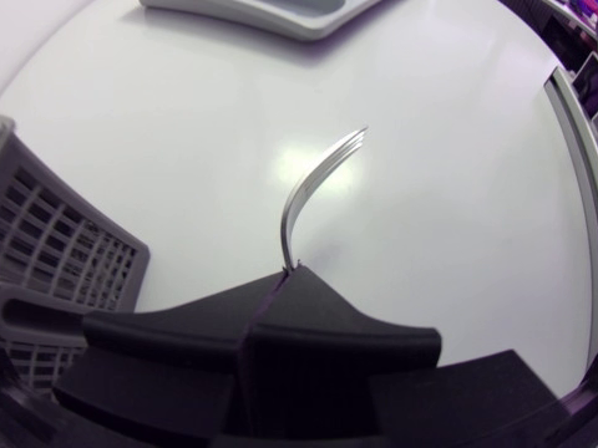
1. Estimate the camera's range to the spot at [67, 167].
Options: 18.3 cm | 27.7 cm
18.3 cm
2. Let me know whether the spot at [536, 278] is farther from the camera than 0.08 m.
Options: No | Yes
Yes
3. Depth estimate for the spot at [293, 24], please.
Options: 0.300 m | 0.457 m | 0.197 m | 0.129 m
0.197 m
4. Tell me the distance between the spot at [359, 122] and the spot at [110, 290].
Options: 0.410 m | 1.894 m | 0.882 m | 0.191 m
0.191 m
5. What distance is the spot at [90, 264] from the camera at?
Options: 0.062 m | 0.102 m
0.102 m
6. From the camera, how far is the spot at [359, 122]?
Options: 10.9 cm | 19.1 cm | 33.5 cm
19.1 cm
